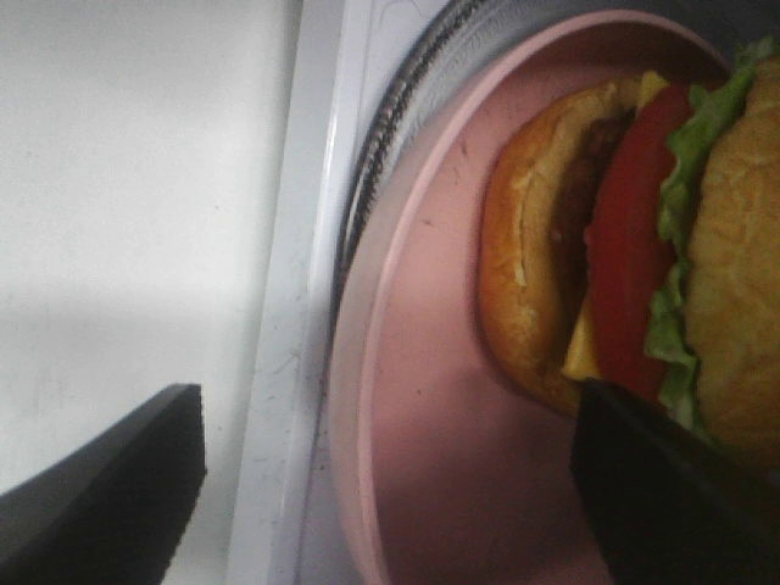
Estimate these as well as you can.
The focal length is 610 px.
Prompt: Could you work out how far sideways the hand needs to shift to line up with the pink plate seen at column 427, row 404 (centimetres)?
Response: 1.1 cm right

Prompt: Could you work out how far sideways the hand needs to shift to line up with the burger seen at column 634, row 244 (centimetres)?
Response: 5.3 cm right

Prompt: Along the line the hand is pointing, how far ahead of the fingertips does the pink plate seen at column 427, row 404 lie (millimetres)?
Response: 45 mm

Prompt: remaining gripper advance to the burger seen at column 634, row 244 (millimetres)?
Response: 22 mm

